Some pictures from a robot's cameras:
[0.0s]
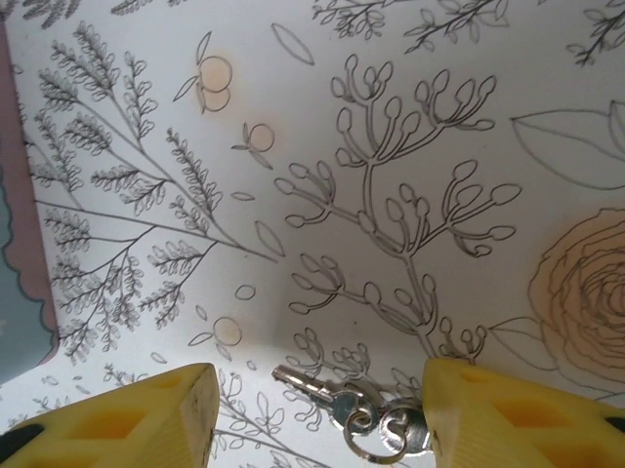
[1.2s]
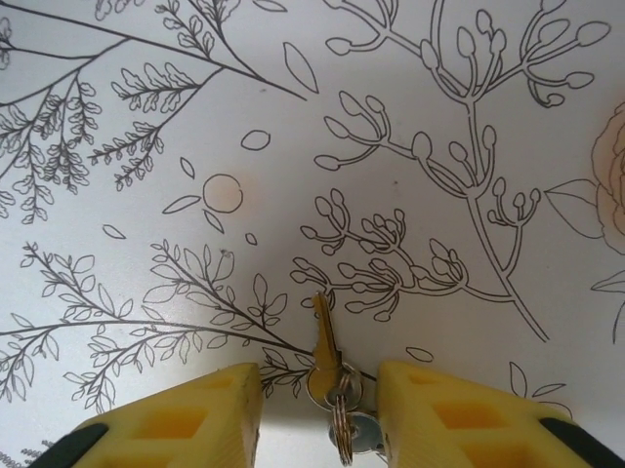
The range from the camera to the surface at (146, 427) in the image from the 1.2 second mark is six centimetres.
